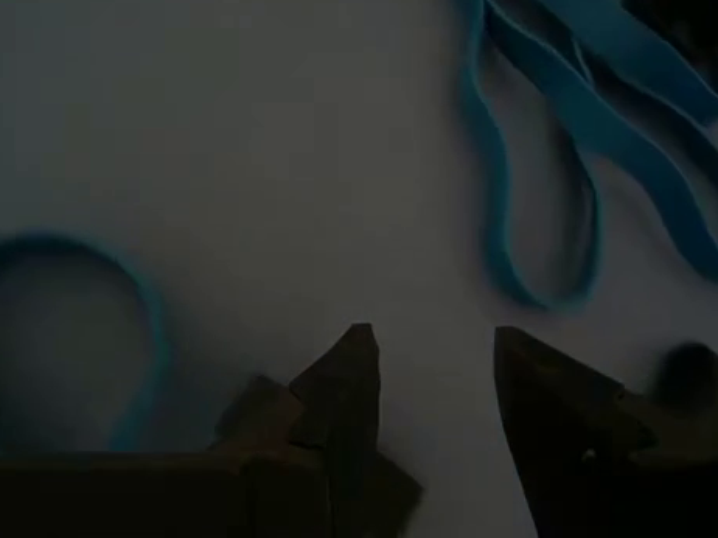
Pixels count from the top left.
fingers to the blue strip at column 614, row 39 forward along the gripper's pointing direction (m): 0.102
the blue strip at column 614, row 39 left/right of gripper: right
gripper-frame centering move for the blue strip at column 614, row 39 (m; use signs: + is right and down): (0.070, -0.070)
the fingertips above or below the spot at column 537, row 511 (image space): above
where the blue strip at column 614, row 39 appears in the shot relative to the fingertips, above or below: above
